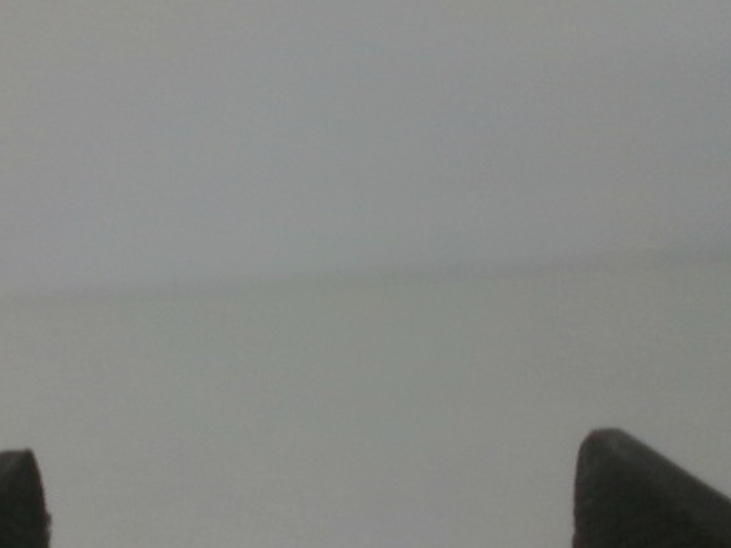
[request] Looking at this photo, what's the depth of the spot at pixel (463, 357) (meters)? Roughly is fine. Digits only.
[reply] 0.57
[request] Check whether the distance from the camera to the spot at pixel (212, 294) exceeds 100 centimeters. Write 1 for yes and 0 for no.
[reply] 0
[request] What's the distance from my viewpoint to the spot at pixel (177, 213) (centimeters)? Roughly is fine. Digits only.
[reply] 64
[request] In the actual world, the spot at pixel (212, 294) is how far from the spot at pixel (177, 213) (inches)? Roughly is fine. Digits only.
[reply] 3
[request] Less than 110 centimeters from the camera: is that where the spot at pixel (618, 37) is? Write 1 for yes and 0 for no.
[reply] 1
